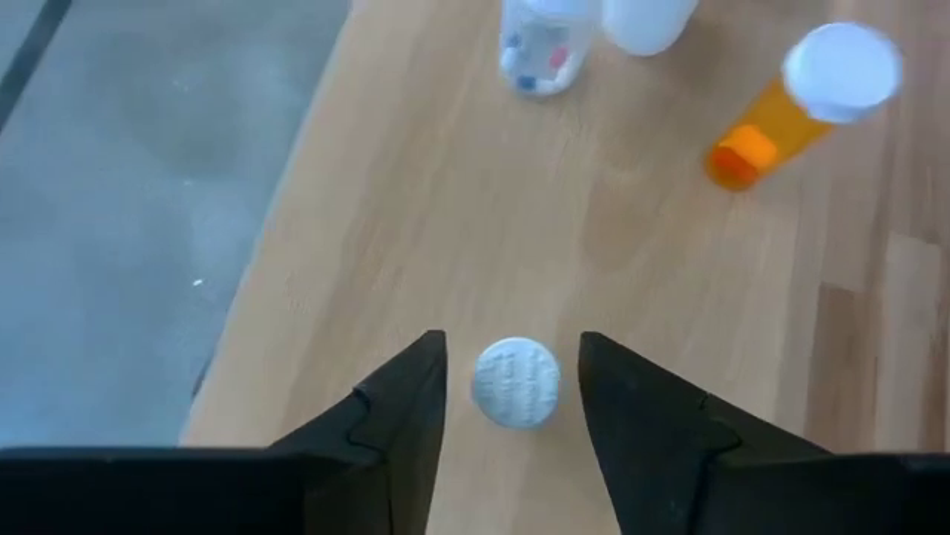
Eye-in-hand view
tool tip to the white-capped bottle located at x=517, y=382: 0.5 in.
